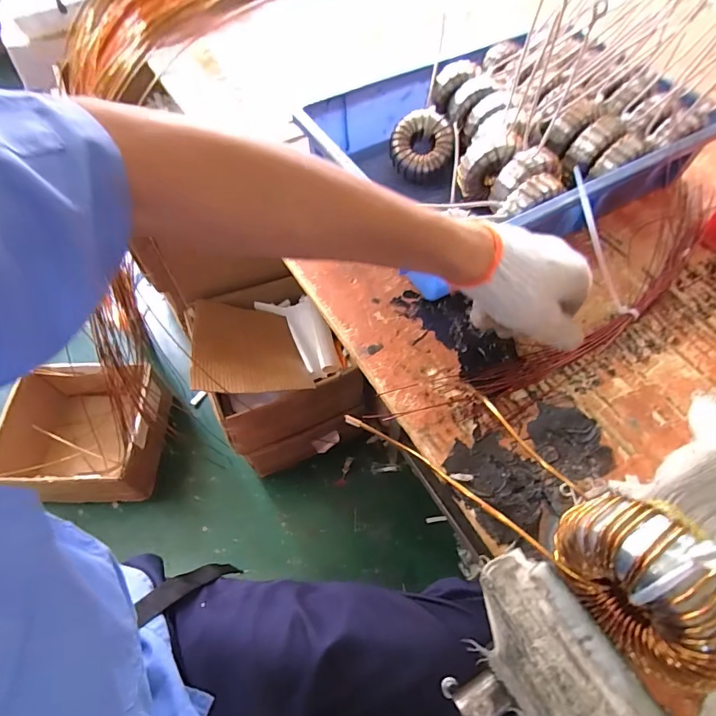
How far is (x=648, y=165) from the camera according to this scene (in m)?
0.471

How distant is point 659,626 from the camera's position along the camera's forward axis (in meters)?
0.183

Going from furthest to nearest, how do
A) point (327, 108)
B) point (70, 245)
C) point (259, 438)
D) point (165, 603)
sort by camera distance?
1. point (259, 438)
2. point (327, 108)
3. point (165, 603)
4. point (70, 245)

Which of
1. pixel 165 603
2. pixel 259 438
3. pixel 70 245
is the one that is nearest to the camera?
pixel 70 245

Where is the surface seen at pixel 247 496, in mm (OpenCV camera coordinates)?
(-283, 358, 1116)

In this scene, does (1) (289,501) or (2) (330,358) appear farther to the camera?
(1) (289,501)

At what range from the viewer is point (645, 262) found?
50.3 centimetres

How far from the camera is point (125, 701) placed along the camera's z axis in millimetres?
279

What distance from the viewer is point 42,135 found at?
222 mm

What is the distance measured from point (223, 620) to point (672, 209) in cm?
69.0

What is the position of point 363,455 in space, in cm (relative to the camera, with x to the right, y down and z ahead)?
(1.6, 26.3, 116.8)

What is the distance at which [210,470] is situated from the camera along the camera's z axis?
115.1cm

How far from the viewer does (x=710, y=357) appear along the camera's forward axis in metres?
0.436

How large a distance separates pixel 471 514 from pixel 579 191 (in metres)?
0.327

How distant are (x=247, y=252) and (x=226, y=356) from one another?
71.6 centimetres

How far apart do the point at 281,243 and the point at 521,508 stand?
0.922ft

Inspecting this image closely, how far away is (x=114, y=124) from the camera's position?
0.245 meters

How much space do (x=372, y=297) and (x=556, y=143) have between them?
0.928 ft

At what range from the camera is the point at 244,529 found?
3.539 feet

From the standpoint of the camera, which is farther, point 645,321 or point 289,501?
point 289,501

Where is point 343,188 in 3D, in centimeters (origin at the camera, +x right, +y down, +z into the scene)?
(-0.9, -10.1, 27.8)

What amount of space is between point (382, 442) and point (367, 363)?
78.9cm
